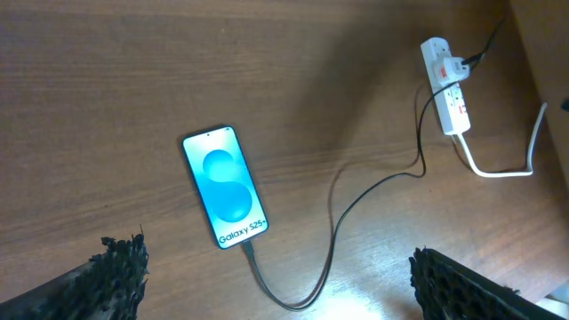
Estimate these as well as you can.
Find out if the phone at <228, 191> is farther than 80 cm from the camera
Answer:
no
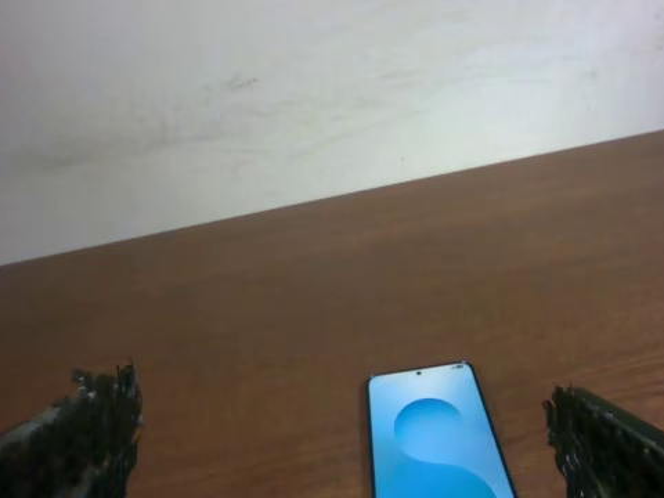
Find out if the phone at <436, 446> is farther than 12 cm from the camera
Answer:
yes
